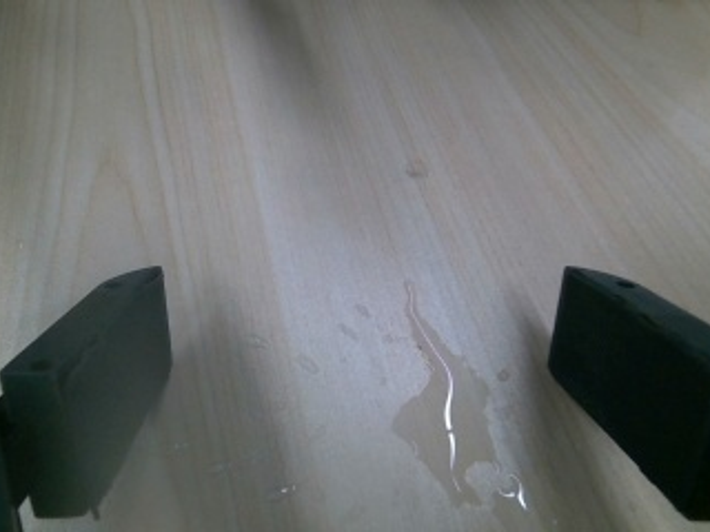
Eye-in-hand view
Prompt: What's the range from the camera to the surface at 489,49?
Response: 154 mm.

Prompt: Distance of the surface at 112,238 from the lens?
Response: The depth is 113 mm.

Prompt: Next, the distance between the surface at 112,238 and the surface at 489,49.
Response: That's roughly 125 mm.

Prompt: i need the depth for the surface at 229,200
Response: The surface at 229,200 sits about 121 mm away.

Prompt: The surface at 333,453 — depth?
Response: That's 93 mm.

